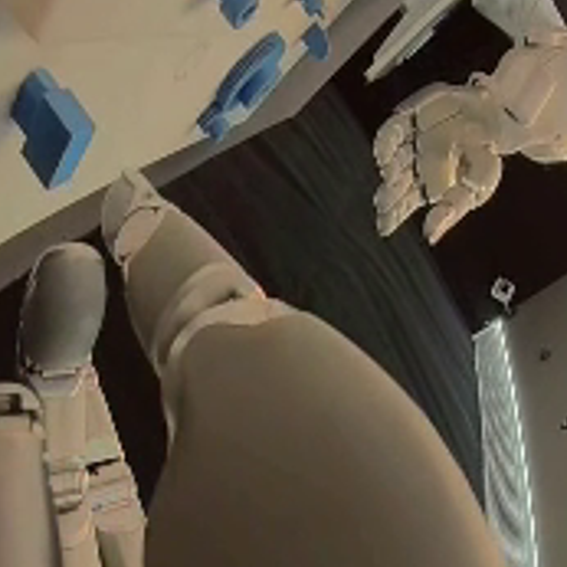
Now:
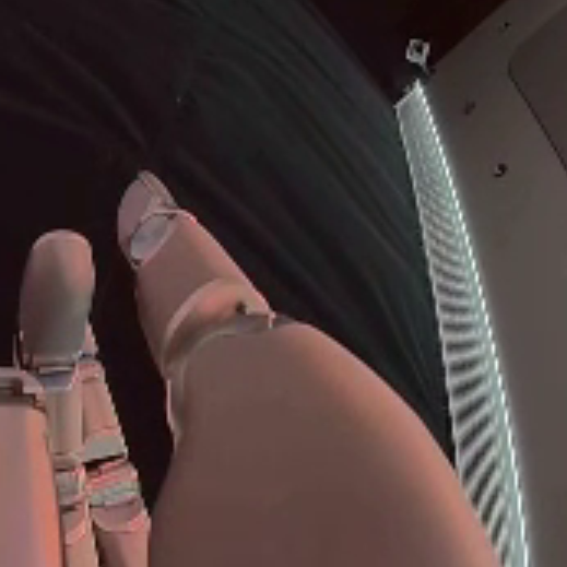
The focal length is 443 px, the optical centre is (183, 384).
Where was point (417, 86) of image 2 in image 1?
[497, 323]
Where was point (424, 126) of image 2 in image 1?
[499, 363]
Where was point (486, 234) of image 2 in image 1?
[546, 482]
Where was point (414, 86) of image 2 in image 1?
[494, 323]
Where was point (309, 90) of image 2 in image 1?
[406, 310]
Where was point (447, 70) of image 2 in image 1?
[528, 314]
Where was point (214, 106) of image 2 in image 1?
[330, 308]
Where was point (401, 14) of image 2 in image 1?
[494, 252]
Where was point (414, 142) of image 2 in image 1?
[488, 377]
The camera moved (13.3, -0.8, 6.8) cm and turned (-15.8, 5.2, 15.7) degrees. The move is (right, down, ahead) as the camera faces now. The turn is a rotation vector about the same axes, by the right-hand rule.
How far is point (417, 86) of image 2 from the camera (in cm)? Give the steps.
In image 1: (497, 323)
Lens distortion: too large to triangulate
Depth by eye ≈ 249.9 cm
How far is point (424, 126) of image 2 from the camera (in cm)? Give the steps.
In image 1: (499, 363)
Lens distortion: too large to triangulate
Depth by eye ≈ 229.0 cm
